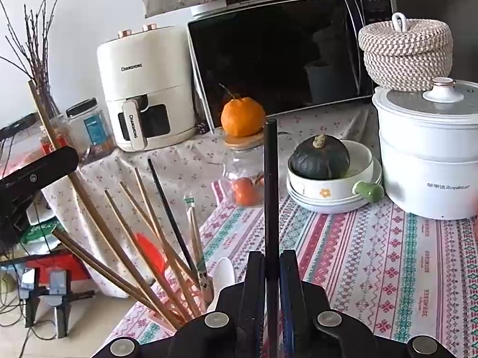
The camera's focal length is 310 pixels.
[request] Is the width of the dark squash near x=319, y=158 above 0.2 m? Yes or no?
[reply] no
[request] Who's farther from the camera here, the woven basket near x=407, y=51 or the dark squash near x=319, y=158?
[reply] the dark squash
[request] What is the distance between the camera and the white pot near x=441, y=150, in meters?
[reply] approx. 0.367 m
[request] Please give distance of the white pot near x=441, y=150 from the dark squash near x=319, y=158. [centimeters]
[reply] approx. 19.7 cm
